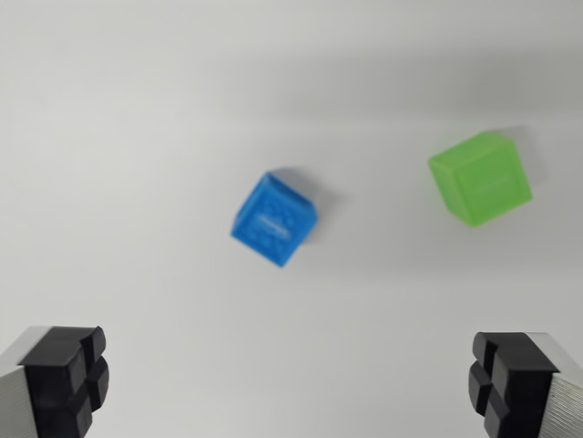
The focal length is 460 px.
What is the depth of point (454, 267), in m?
0.449
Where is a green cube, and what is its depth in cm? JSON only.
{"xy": [480, 178], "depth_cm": 37.2}
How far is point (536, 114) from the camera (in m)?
0.410
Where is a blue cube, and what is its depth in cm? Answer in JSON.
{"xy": [276, 218], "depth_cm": 38.0}
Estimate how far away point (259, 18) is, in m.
0.382
